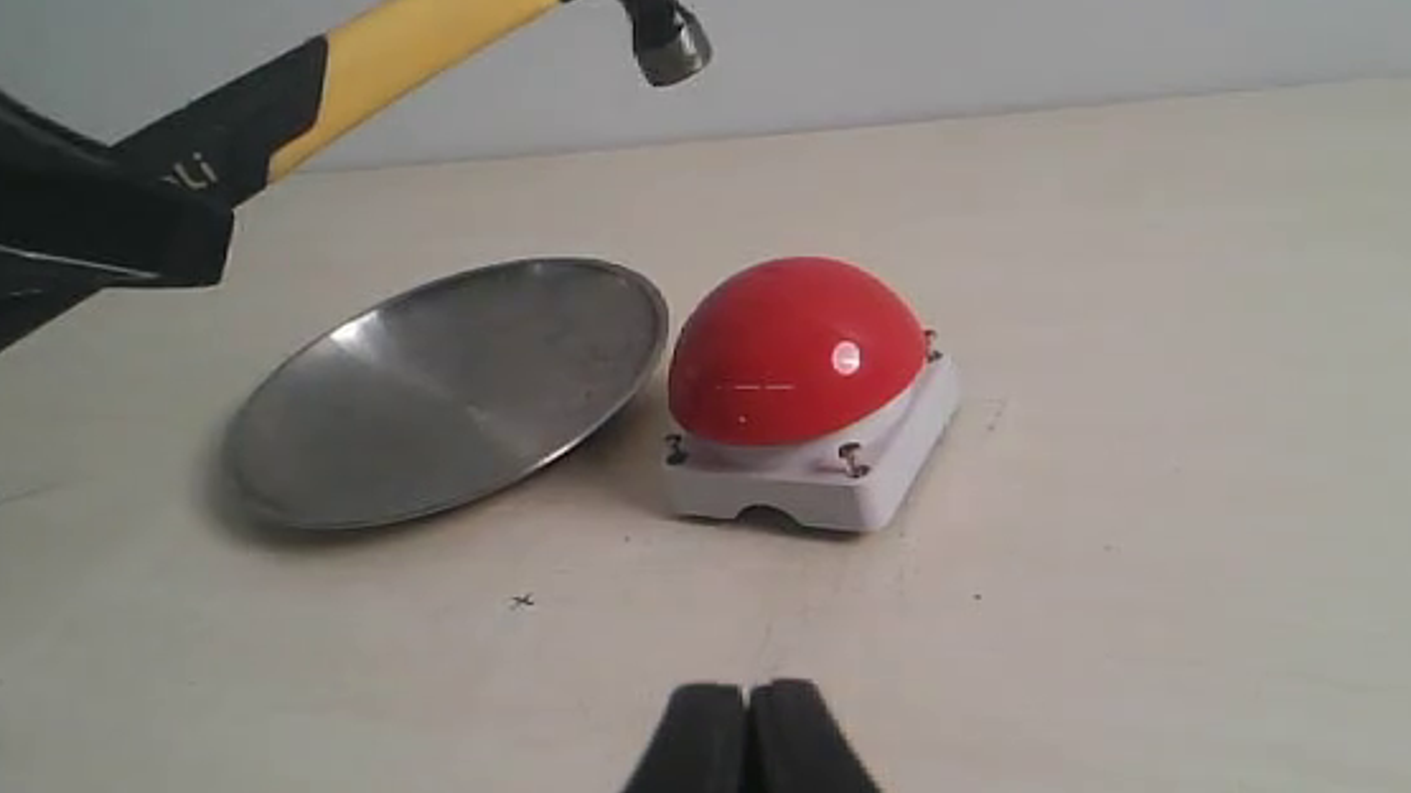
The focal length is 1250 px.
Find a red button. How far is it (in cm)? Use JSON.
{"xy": [797, 349], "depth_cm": 41.7}
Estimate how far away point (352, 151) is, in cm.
90.7
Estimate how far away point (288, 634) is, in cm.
46.4
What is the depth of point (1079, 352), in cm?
48.4
